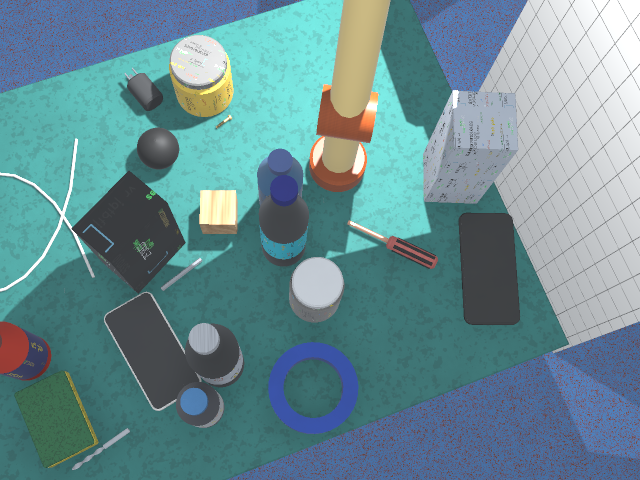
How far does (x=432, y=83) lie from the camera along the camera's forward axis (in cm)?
111.1

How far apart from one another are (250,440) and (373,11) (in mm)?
545

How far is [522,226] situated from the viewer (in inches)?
72.15

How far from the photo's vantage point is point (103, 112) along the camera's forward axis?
107.3 cm

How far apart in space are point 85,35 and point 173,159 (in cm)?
125.0

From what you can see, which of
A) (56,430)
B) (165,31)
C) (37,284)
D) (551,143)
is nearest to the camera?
(56,430)

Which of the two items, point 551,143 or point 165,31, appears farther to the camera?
point 165,31

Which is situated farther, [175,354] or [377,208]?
[377,208]

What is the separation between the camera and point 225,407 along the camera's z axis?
0.971 meters

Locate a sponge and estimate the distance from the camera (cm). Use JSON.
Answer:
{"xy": [56, 419], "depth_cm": 93.1}

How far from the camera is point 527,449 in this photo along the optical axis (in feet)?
6.068

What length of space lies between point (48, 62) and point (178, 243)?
4.263ft

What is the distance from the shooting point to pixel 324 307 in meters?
0.919

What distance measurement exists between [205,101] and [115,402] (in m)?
0.414

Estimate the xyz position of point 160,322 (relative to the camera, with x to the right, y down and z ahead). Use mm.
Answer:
(-208, 108, 988)

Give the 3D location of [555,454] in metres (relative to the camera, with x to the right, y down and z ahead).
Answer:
(0.576, 0.524, 1.849)

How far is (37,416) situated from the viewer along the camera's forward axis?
93.1cm

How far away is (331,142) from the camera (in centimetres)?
94.3
